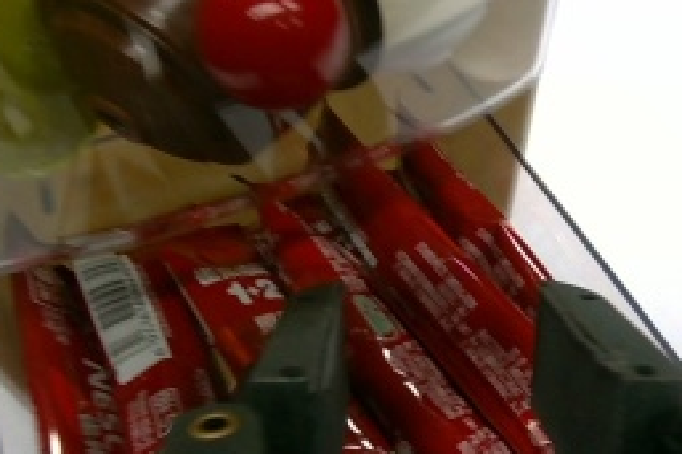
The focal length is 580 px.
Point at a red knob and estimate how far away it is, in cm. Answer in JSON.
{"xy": [272, 30], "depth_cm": 6.3}
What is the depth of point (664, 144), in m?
0.268
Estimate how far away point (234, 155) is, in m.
0.090
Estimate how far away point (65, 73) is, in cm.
9.2
